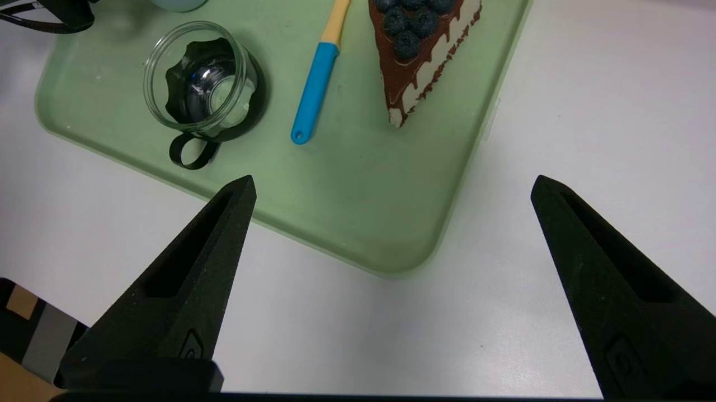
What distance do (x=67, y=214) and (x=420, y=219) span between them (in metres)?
0.313

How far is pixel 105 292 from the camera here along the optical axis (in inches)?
12.10

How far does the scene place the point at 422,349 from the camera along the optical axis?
24.3 cm

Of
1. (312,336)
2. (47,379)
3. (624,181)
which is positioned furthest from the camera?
(47,379)

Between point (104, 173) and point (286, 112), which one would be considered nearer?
point (286, 112)

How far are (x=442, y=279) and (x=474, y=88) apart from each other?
132 millimetres

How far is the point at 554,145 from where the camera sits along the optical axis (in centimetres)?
23.5

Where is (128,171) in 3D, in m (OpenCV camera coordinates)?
(-0.201, -0.028, 0.312)

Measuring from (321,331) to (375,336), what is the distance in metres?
0.040

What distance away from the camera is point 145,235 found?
11.91 inches

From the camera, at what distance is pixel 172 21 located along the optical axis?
312 mm

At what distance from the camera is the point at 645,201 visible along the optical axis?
0.220 metres

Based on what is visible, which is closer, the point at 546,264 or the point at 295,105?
the point at 546,264

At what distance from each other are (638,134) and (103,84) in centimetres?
42.2

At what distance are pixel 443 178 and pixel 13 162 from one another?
400 mm

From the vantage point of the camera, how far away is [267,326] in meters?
0.270

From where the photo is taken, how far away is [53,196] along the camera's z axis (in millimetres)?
329

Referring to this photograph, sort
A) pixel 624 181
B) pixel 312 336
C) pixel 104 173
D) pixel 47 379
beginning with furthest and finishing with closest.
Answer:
pixel 47 379 > pixel 104 173 > pixel 312 336 > pixel 624 181

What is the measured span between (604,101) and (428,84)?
11.2cm

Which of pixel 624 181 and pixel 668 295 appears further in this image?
pixel 624 181

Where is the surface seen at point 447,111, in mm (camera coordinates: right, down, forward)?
(60, -64, 251)

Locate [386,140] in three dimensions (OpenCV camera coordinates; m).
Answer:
(0.018, -0.045, 0.260)

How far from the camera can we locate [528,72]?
24.3 cm
